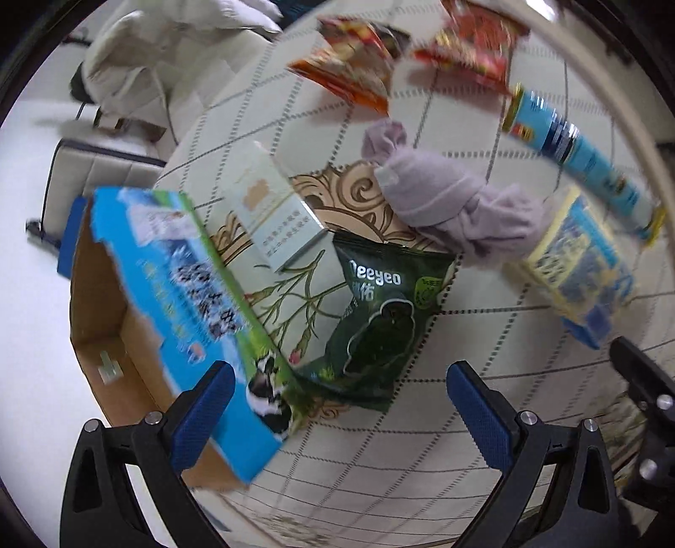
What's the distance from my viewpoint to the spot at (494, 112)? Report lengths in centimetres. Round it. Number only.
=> 14
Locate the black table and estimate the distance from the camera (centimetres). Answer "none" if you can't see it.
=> none
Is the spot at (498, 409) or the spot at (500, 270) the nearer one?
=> spot at (498, 409)
